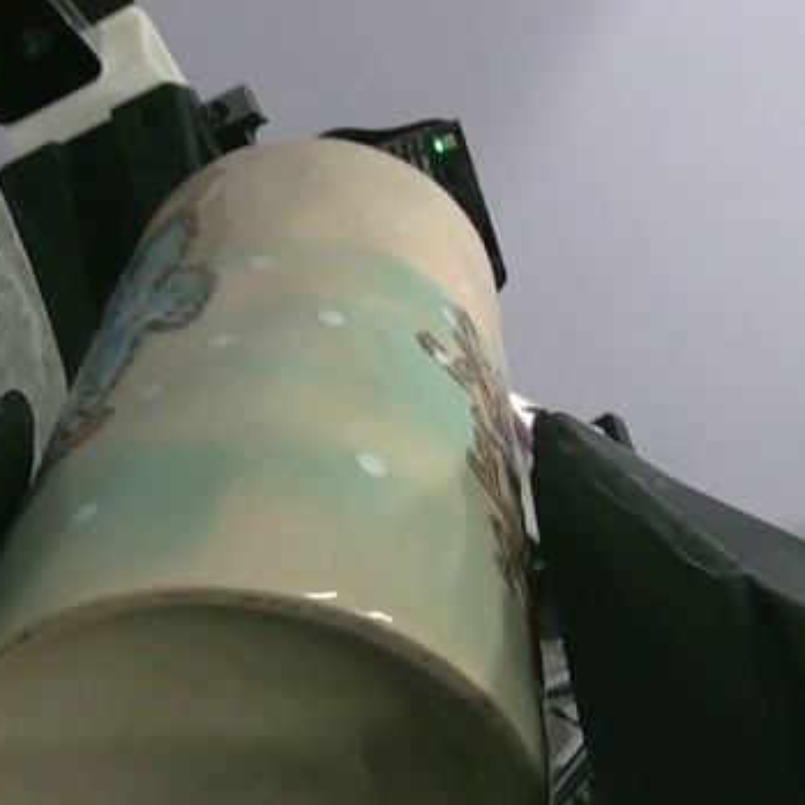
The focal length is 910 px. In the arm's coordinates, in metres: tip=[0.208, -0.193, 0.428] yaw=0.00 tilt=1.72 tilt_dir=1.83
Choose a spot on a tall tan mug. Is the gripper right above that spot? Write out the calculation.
Tall tan mug: at (250, 646)
Going straight down, the gripper lands at: (279, 424)
Offset right in the picture ≈ -0.014 m
Offset up in the picture ≈ -0.055 m
Picture right, in the arm's axes = (cos(yaw), sin(yaw)) = (cos(0.00), sin(0.00)) = (1.000, 0.000)
Picture up, in the arm's axes = (-sin(yaw), cos(yaw)) = (0.000, 1.000)
Move = offset right × picture right + offset up × picture up = -0.014 × (1.000, 0.000) + (-0.055) × (0.000, 1.000) = (-0.014, -0.055) m
New position = tip + move = (0.208, -0.193) + (-0.014, -0.055) = (0.194, -0.248) m
Distance to move = √((-0.014)² + (-0.055)²) = 0.057 m
Lined up (within 0.02 m)? 0.057 ≥ 0.02, so no
